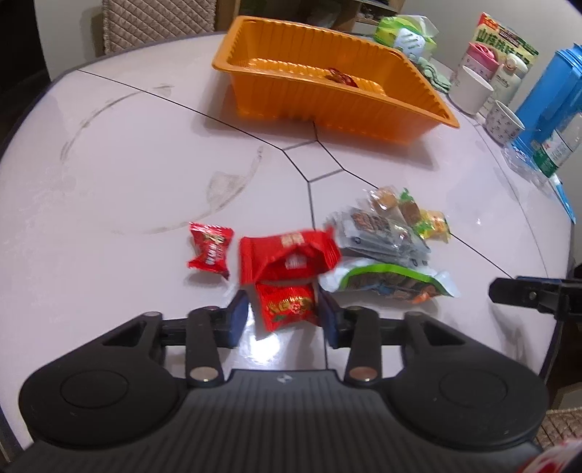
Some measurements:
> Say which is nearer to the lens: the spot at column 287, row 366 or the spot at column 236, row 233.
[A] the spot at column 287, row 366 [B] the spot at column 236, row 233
[A]
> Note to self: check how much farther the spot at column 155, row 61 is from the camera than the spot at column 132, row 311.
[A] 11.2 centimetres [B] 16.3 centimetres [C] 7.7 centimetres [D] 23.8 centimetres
[B]
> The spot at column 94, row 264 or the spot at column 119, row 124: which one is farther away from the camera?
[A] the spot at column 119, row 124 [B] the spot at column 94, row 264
[A]
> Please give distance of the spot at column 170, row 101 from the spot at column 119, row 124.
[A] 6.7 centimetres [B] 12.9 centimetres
[A]
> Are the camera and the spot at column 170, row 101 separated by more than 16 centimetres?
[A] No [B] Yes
[B]
